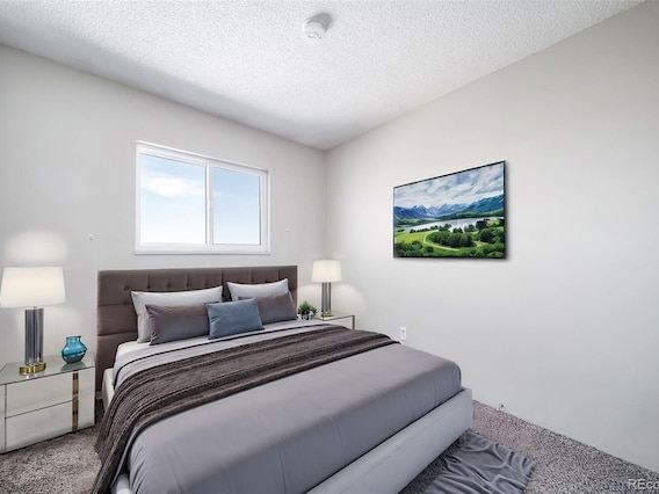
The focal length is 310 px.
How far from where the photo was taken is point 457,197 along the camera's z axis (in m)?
2.73

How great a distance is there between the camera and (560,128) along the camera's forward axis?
2.15m

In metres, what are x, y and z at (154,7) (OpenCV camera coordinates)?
(-1.05, -1.45, 1.86)

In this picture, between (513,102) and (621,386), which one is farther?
(513,102)

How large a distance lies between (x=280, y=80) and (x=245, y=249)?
1.79 m

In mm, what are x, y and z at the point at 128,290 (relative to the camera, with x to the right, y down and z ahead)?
(-1733, 374, 2651)

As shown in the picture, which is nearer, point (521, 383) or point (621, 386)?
point (621, 386)

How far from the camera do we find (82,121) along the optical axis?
98.8 inches

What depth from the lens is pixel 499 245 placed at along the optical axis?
244 cm

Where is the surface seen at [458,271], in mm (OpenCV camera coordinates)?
(1166, 224, 2747)

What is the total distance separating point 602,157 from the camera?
6.44 feet

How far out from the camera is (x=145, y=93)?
282cm

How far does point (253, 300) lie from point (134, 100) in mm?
2093

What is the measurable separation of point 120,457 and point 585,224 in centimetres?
284

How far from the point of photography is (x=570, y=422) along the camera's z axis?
208 cm

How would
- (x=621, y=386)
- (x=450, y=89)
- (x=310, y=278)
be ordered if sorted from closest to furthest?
(x=621, y=386), (x=450, y=89), (x=310, y=278)

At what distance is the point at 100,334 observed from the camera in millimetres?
2504

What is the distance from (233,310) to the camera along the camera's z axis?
8.42ft

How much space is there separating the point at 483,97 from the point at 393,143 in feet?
3.22

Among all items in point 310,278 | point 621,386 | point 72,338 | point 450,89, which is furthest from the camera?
point 310,278

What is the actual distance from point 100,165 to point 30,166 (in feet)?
1.40

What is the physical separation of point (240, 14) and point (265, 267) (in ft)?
7.79
